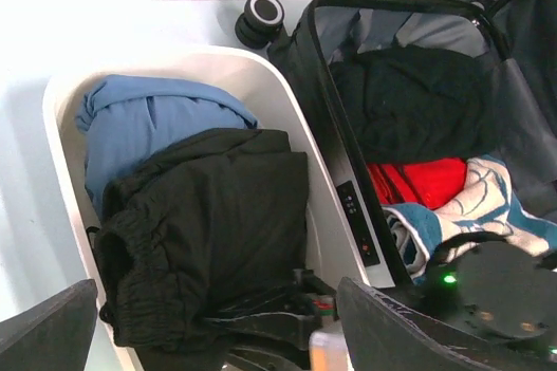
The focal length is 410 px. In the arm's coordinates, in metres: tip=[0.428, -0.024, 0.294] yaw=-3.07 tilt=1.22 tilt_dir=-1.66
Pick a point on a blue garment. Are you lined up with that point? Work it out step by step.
Blue garment: pixel (130, 116)
Going straight down, the gripper lands at: (127, 322)
Offset right in the picture ~ -0.005 m
Offset up in the picture ~ 0.182 m
Picture right, in the arm's axes = (cos(yaw), sin(yaw)) = (cos(-3.07), sin(-3.07)) = (-0.997, -0.072)
Picture up, in the arm's axes = (-sin(yaw), cos(yaw)) = (0.072, -0.997)
Move = offset right * picture right + offset up * picture up = -0.005 * (-0.997, -0.072) + 0.182 * (0.072, -0.997) = (0.018, -0.181) m
Target = tip + move = (0.428, -0.024) + (0.018, -0.181) = (0.446, -0.205) m
Length of the move = sqrt(0.018**2 + (-0.181)**2) = 0.182 m
Lined up (within 0.02 m)? 0.182 >= 0.02, so no
